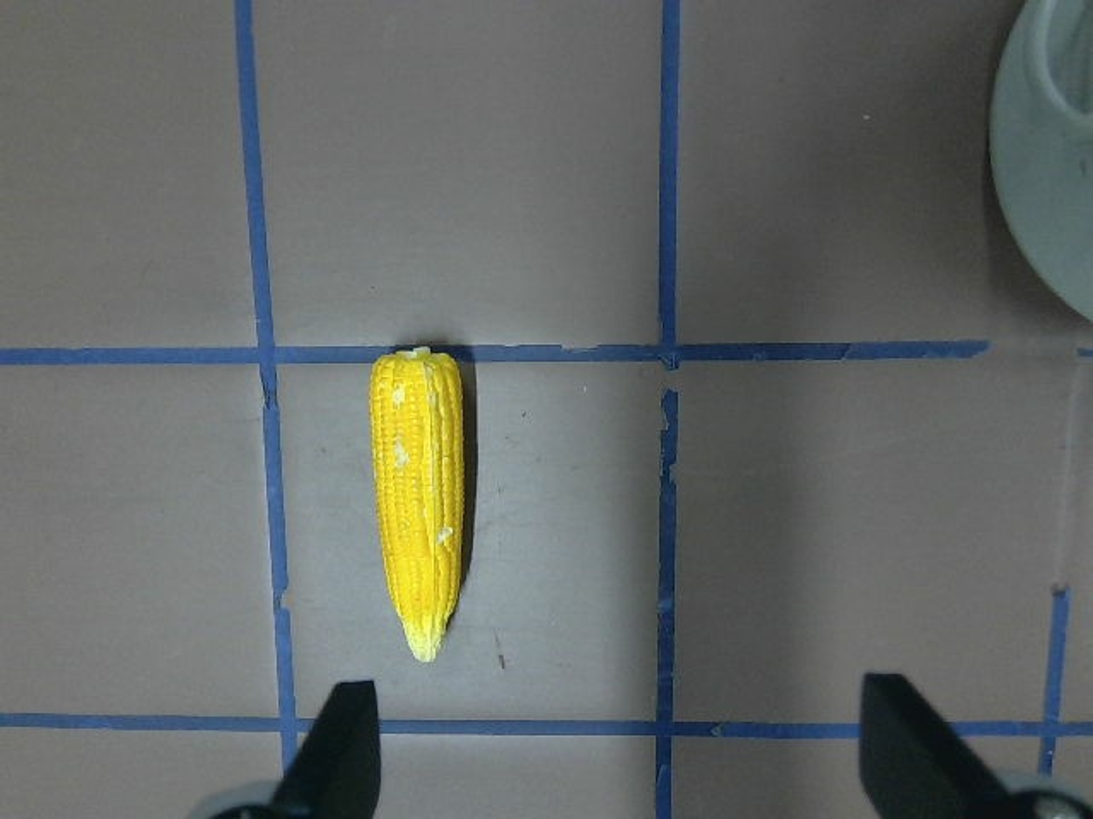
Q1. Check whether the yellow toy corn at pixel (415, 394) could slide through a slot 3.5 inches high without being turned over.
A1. yes

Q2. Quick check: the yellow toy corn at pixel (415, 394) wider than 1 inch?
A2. yes

